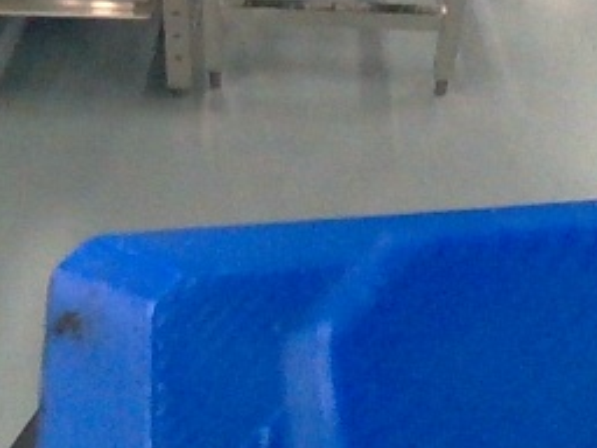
Need depth of pixel (x=73, y=316) from the camera. Round it. -> 0.09 m.
Need depth of pixel (x=353, y=234) from the camera. Round it. -> 0.08 m.
Need depth of pixel (x=458, y=87) from the camera. Round it. -> 1.95 m.
Need depth of pixel (x=113, y=253) from the camera. Round it. -> 0.09 m.
Need depth of pixel (x=441, y=344) from the camera. Round it. -> 0.07 m.
Need depth of pixel (x=295, y=381) from the camera. Round it. -> 0.07 m.
How far is pixel (x=113, y=253) from pixel (x=441, y=344)? Round it. -> 0.03 m.
